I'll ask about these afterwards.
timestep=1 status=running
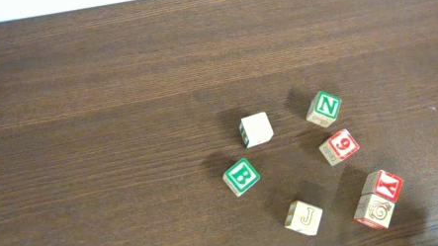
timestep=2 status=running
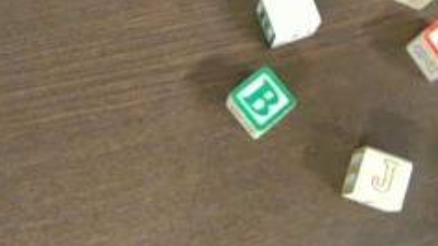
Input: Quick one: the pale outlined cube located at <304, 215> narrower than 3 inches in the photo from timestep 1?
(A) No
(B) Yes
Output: B
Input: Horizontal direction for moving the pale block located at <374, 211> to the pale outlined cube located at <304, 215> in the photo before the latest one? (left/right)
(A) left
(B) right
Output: A
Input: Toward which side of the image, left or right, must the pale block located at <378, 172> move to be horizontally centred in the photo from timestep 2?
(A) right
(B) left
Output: B
